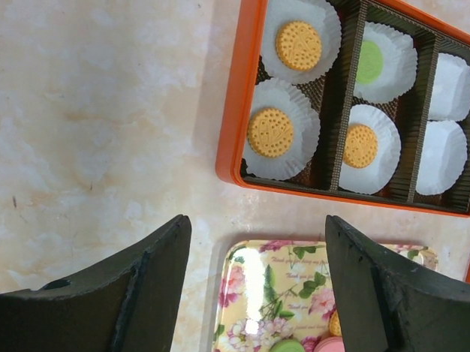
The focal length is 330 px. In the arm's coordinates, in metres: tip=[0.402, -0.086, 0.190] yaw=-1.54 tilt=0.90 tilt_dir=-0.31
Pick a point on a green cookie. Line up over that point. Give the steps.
Green cookie: pixel (369, 61)
Where the gripper would land: (185, 194)
Offset right in the image: about 0.202 m
Offset up in the image: about 0.146 m
Image right, in the arm's axes = (cos(yaw), sin(yaw)) = (cos(-1.54), sin(-1.54)) = (0.031, -1.000)
Image up, in the arm's axes = (-sin(yaw), cos(yaw)) = (1.000, 0.031)
Move = offset right * image right + offset up * image up = 0.202 * (0.031, -1.000) + 0.146 * (1.000, 0.031) = (0.152, -0.197) m
Goal = tip + move = (0.402, -0.086) + (0.152, -0.197) = (0.554, -0.283) m
Distance to move = sqrt(0.152^2 + (-0.197)^2) = 0.249 m
Lined up before moving (within 0.02 m)? 0.249 >= 0.02, so no
